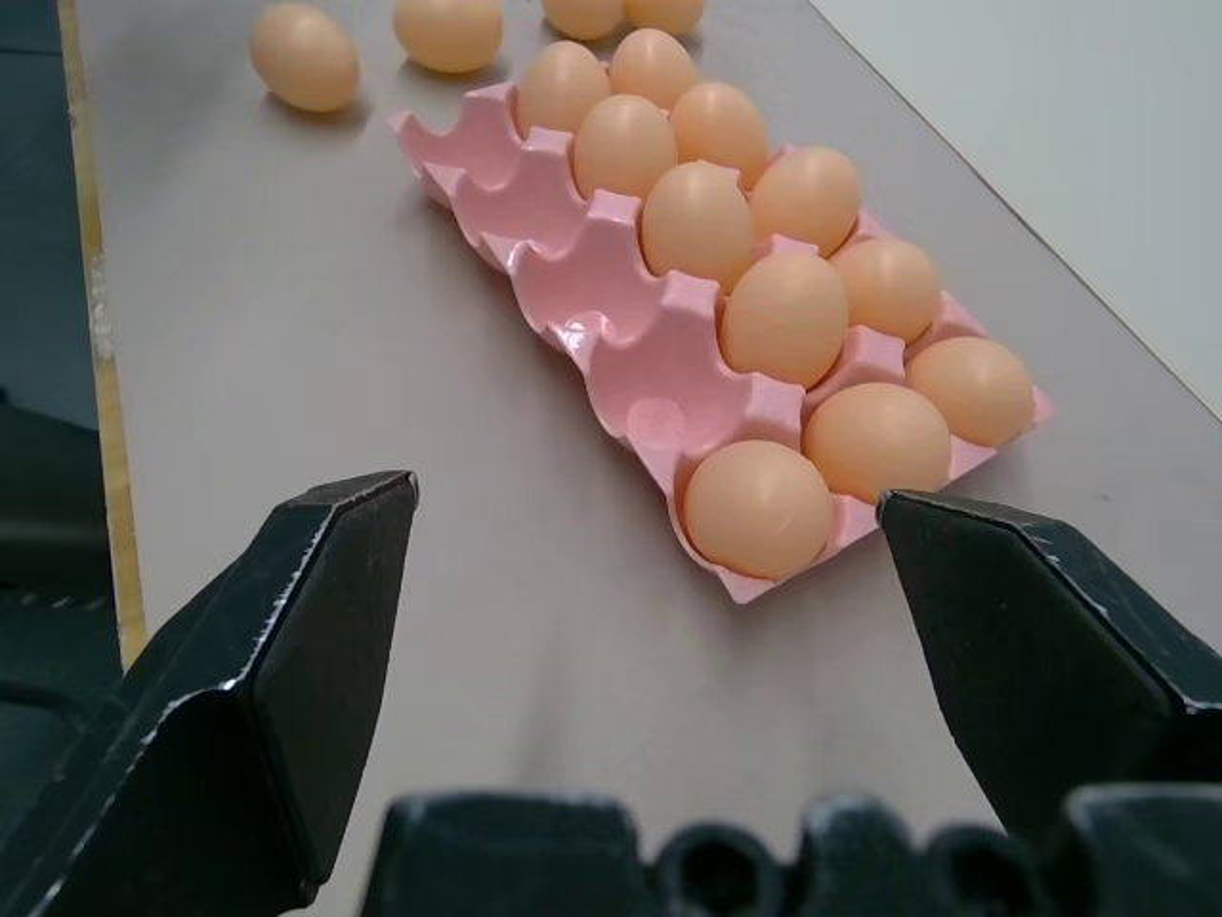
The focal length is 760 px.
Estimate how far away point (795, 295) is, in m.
0.234
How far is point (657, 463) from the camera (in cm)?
20.9
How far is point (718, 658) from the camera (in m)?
0.210
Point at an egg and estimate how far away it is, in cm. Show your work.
Location: (757, 501)
Edge pixels: (689, 480), (827, 536)
Apparent size = √((827 - 689)² + (536 - 480)²) = 149 px
Real size ≈ 3.9 cm
Distance = focal length × real size / apparent size = 760 × 3.9 / 149 = 19.9 cm
